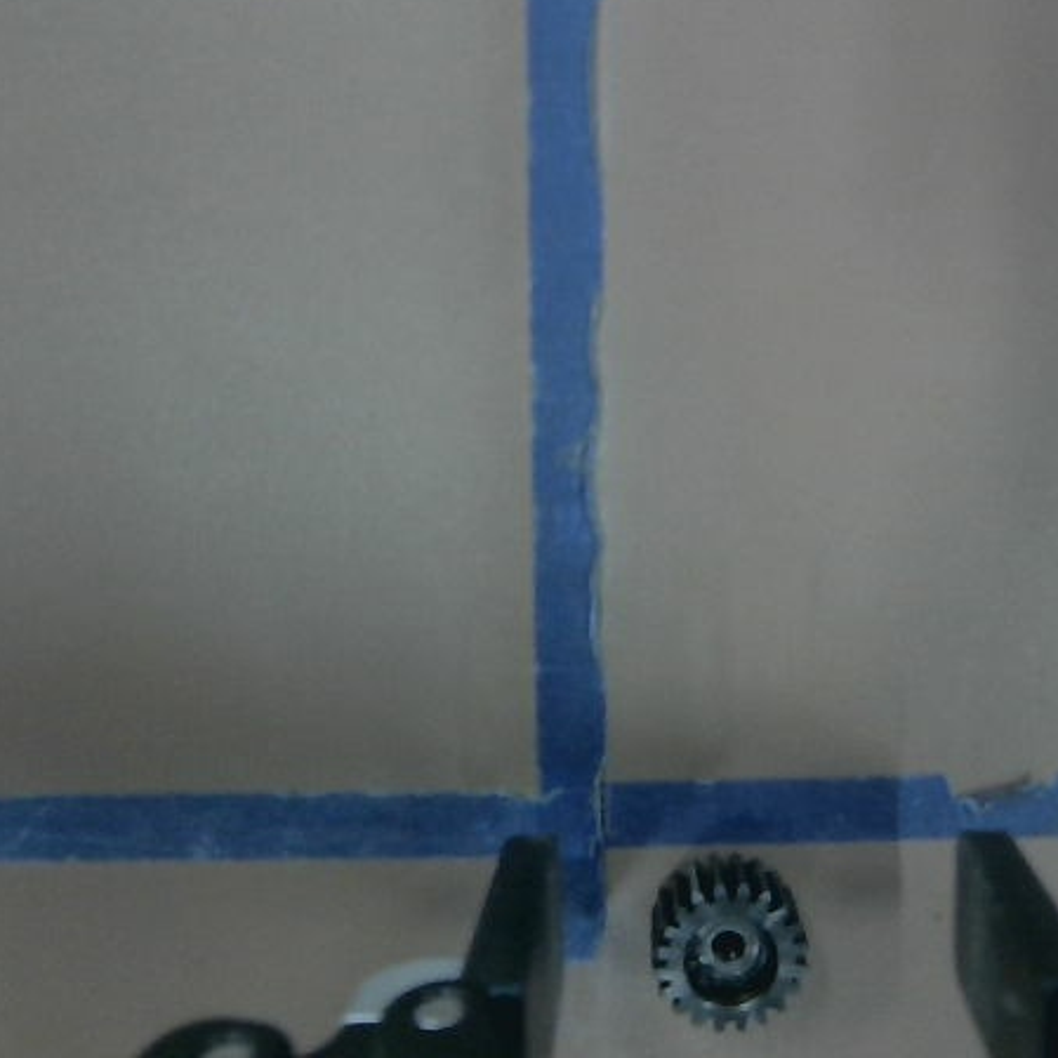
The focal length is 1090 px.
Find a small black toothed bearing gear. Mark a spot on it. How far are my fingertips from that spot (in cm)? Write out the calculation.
Where the fingertips would meet: at (755, 887), depth ≈ 16.0 cm
Small black toothed bearing gear: at (729, 939), depth ≈ 15.1 cm
Ahead = object depth - fingertip depth = 15.1 - 16.0 = -0.9 cm
Right of the fingertips ≈ -0.4 cm
Down from the fingertips ≈ 0.4 cm
Total distance = sqrt(ahead^2 + right^2 + down^2) = sqrt((-0.9)^2 + (-0.4)^2 + 0.4^2) = 1.1 cm
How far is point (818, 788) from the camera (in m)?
0.150
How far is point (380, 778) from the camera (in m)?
0.149
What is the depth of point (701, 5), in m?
0.137
